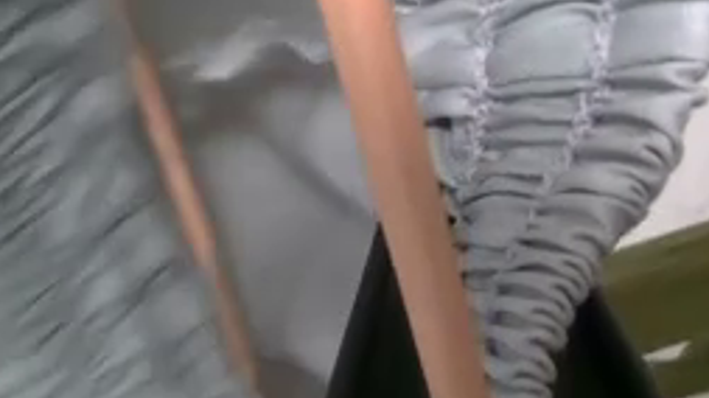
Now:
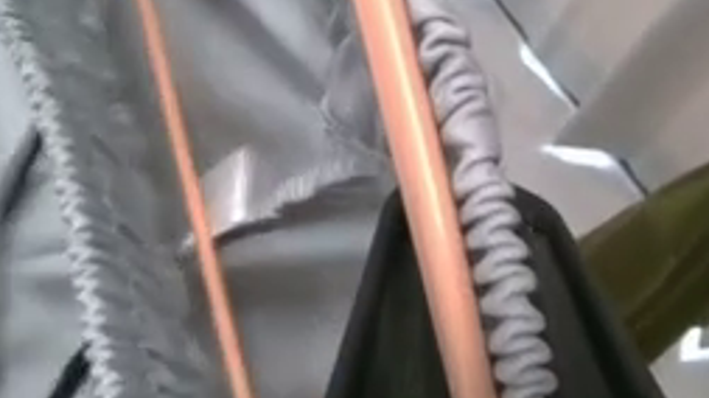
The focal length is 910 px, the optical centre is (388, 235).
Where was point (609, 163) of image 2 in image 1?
out of view
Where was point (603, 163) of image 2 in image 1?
out of view
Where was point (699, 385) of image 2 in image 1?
out of view
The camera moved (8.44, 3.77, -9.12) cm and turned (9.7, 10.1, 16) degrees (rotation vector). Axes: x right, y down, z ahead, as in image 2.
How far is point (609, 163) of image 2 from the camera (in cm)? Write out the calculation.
In image 1: out of view, so can't triangulate
Depth by eye ≈ 163.0 cm
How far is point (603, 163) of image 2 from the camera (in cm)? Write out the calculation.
In image 1: out of view, so can't triangulate
Depth by eye ≈ 162.7 cm
